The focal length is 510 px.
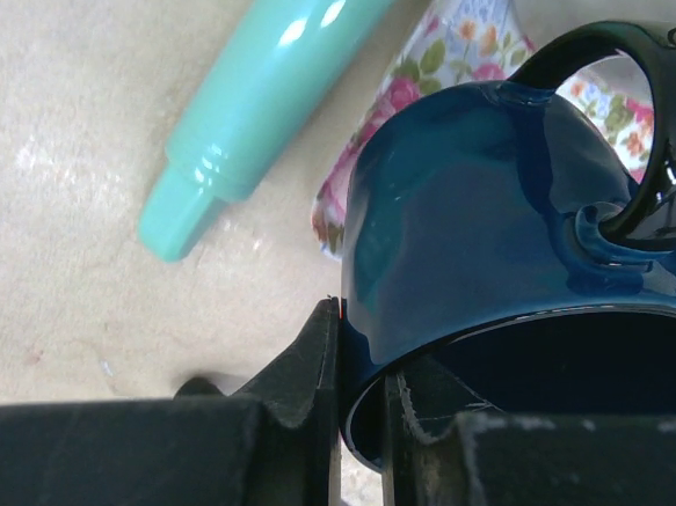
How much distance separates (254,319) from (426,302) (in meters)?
0.147

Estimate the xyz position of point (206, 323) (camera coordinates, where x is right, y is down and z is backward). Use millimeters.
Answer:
(-56, 31, -222)

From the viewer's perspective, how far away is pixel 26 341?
204 millimetres

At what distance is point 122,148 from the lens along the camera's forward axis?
0.174m

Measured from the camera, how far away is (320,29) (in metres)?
0.139

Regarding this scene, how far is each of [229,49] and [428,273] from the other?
0.095m

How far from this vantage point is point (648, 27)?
8.1cm

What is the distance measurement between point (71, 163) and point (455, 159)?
132 mm

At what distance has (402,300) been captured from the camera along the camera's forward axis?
0.096 m

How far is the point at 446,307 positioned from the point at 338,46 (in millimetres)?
90

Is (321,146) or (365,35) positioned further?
(321,146)

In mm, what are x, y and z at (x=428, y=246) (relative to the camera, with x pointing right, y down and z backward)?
(18, -1, -98)

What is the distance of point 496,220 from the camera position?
95 millimetres

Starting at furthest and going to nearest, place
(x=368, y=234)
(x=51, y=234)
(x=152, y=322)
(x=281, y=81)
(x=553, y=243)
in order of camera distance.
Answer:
1. (x=152, y=322)
2. (x=51, y=234)
3. (x=281, y=81)
4. (x=368, y=234)
5. (x=553, y=243)

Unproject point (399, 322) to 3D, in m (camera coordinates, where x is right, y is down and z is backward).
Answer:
(0.012, 0.013, -0.094)

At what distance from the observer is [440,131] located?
0.115m

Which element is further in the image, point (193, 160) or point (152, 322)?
point (152, 322)

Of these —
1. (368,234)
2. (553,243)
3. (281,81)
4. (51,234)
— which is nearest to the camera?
(553,243)

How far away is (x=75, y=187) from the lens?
0.177 meters

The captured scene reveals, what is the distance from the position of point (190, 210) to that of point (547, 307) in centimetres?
11.8

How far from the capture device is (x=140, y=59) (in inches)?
6.32
